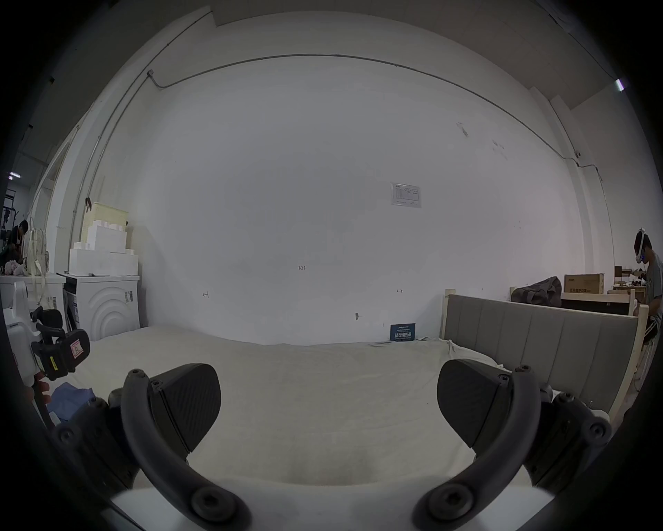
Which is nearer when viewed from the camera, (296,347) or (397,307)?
(296,347)

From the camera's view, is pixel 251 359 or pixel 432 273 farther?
pixel 432 273

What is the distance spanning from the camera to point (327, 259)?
117.5 cm

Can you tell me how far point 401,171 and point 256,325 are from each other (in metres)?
1.419

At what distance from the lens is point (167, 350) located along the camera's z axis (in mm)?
696

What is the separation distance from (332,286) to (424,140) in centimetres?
135.9

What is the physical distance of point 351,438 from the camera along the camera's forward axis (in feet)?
1.229

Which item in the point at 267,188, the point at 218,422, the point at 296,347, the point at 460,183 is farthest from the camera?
the point at 460,183

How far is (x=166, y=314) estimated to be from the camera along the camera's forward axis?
1.088 m

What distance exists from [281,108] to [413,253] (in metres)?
1.488

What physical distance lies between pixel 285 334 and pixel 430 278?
3.293 feet

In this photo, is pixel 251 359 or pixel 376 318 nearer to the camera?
pixel 251 359

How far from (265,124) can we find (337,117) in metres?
0.547

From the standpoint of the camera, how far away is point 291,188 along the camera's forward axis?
1178 mm

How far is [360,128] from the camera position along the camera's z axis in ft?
4.014

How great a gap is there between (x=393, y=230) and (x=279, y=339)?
989 mm

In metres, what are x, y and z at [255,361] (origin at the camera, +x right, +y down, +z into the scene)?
(-0.359, 0.447, 0.811)

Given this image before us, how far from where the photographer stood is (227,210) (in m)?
1.148

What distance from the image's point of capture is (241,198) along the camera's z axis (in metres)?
1.156

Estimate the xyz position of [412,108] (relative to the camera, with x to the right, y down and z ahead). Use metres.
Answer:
(0.706, -1.387, 1.265)

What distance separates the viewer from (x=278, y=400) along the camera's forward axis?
1.733 feet

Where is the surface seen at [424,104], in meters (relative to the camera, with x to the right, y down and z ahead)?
(0.856, -1.498, 1.278)

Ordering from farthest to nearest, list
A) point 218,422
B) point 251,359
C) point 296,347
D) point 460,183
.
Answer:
point 460,183 > point 296,347 > point 251,359 > point 218,422
